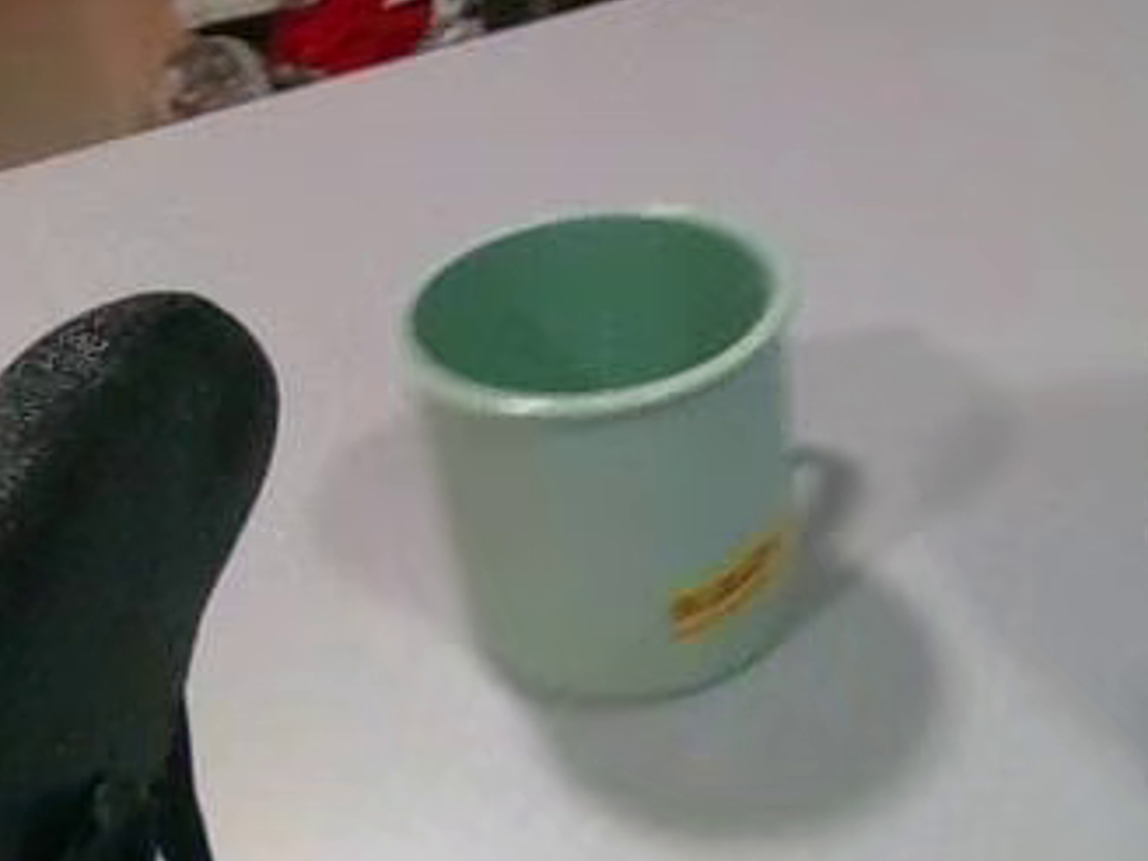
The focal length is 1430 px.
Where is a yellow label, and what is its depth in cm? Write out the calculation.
Position in the image: (729, 586)
Edges: (676, 628), (794, 540)
Size in the image = sqrt((794 - 676)^2 + (628 - 540)^2) = 147 px
True size: about 3.2 cm
Depth = focal length * true size / size in the image = 1430 * 3.2 / 147 = 31.1 cm
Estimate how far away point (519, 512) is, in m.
0.287
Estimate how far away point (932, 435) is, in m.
0.370
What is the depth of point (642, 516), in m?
0.282
